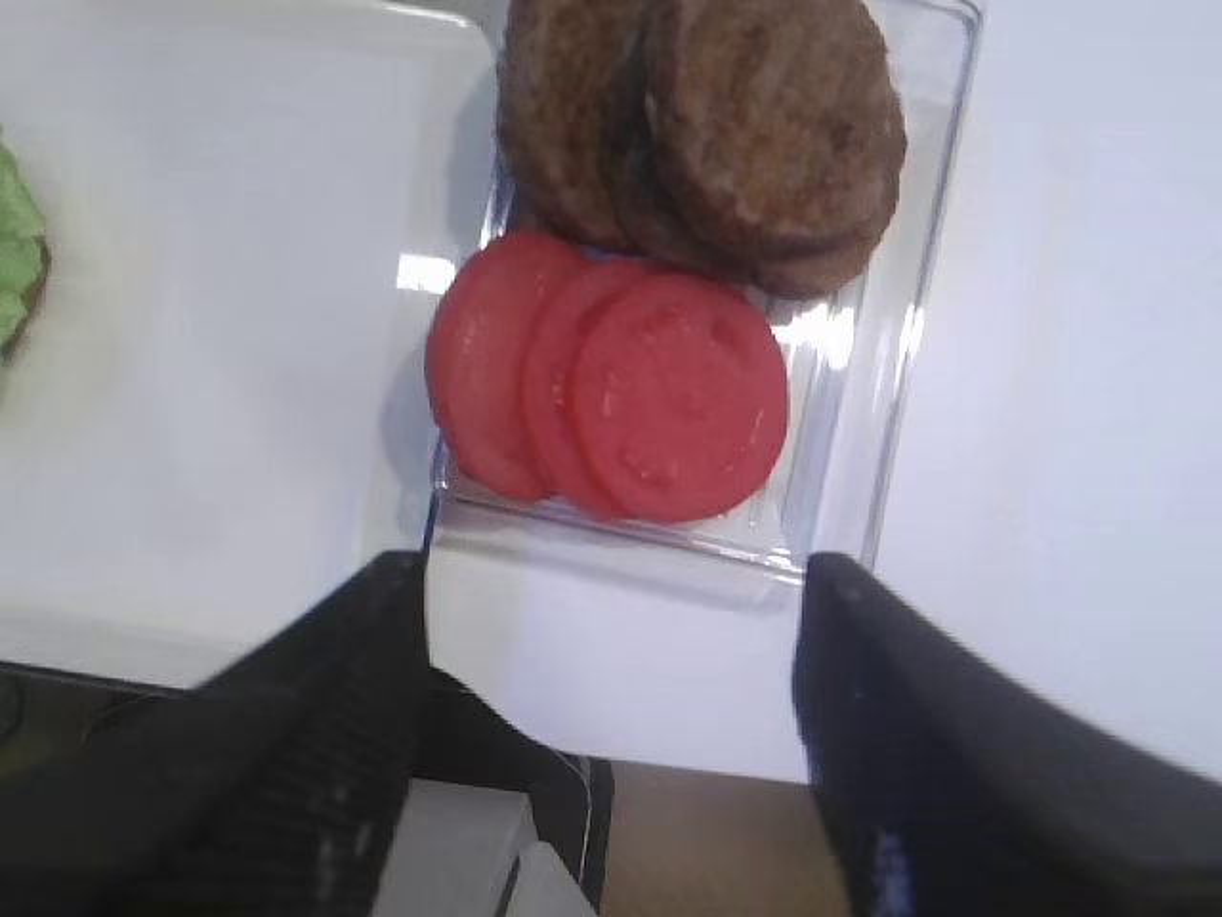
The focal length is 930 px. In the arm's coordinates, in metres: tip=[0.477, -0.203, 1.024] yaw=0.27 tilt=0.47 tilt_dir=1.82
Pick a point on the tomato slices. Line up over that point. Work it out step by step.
Tomato slices: pixel (608, 394)
Where the gripper would land: (603, 554)
Error right in the image ≈ 0.000 m
Error up in the image ≈ 0.049 m
Image right, in the arm's axes = (cos(yaw), sin(yaw)) = (cos(0.27), sin(0.27)) = (0.964, 0.267)
Image up, in the arm's axes = (-sin(yaw), cos(yaw)) = (-0.267, 0.964)
Move = error right × image right + error up × image up = 0.000 × (0.964, 0.267) + 0.049 × (-0.267, 0.964) = (-0.013, 0.047) m
New position = tip + move = (0.477, -0.203) + (-0.013, 0.047) = (0.464, -0.156) m
Length of the move = √((-0.013)² + 0.047²) = 0.049 m
Lined up already (within 0.02 m)? 0.049 ≥ 0.02, so no
